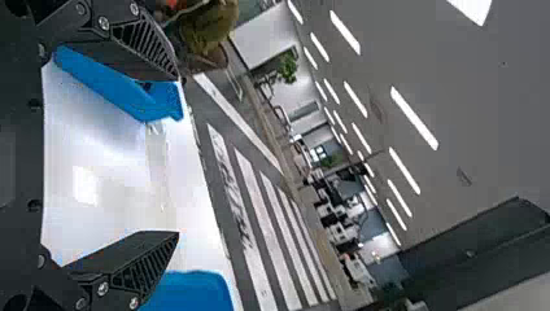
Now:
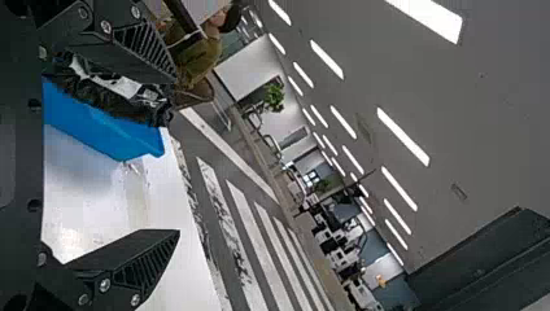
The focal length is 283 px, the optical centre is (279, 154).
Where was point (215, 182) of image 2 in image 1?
[224, 149]
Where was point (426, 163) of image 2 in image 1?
[434, 148]
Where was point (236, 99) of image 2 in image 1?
[249, 67]
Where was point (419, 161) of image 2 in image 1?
[428, 145]
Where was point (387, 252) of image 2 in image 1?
[385, 230]
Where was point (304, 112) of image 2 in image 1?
[316, 85]
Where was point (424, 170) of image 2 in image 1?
[432, 153]
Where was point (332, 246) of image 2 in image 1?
[332, 221]
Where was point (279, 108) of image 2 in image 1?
[292, 79]
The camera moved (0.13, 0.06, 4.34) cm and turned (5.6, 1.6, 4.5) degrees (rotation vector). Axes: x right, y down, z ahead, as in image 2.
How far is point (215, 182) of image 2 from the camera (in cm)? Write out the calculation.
Match in image 1: (224, 149)
Lens distortion: small
Corrected for the turn = (224, 149) rotated by (-5.6, -1.6, -4.5) degrees = (216, 181)
Shift in x = 216 - 215 = 1 px, too small to triangulate
Depth by eye ≈ 351.9 cm
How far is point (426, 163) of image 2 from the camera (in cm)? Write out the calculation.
Match in image 1: (434, 148)
Lens distortion: small
Corrected for the turn = (434, 148) rotated by (-5.6, -1.6, -4.5) degrees = (424, 164)
Shift in x = 424 - 426 = -2 px, too small to triangulate
Depth by eye ≈ 436.3 cm
